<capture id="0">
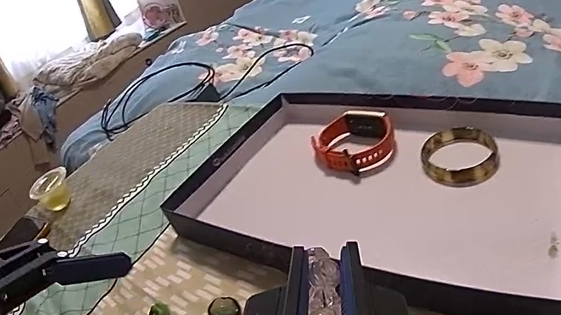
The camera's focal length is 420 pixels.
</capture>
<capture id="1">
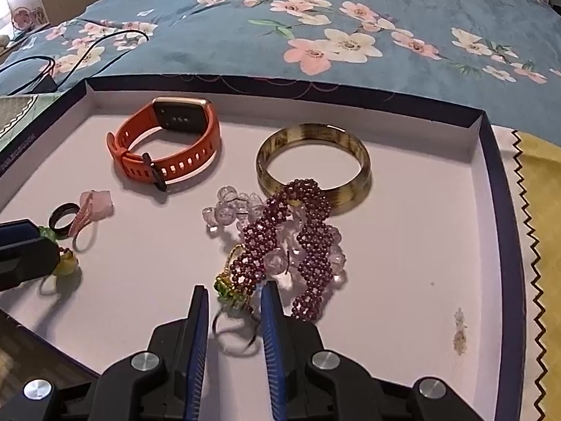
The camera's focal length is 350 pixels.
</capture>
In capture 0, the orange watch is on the right.
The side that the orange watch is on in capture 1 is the left.
